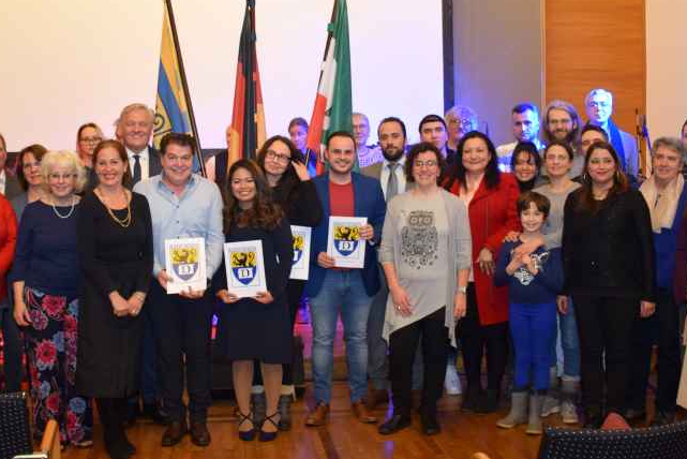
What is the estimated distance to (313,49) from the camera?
830 centimetres

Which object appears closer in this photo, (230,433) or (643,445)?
(643,445)

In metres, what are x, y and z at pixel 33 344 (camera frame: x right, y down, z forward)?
(-1.64, 0.61, 4.45)

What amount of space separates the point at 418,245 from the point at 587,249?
2.94 feet

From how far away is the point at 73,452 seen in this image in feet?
15.0

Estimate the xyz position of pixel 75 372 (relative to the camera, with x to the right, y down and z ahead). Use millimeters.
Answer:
(-1423, 760, 4489)

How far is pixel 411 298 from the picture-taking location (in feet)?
15.9

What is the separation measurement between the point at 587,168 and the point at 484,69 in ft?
12.9

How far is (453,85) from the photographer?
333 inches

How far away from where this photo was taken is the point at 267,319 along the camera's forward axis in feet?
15.3

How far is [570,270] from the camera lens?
4.79 metres

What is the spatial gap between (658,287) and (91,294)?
10.4ft

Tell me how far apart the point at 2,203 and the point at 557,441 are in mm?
3220

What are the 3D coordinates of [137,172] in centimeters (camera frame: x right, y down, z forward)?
(-128, -35, 522)

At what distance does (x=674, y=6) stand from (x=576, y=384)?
485 cm

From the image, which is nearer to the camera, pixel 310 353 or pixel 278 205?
pixel 278 205

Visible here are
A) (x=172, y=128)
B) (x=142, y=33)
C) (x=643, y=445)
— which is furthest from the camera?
(x=142, y=33)

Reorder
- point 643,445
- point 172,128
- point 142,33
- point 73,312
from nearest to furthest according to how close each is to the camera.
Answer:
point 643,445 < point 73,312 < point 172,128 < point 142,33

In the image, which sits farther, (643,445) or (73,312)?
(73,312)

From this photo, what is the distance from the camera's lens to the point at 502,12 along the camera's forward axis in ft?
27.7

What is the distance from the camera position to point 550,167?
4.98m

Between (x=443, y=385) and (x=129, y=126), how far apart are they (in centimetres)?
249

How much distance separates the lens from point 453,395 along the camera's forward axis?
5.70 meters
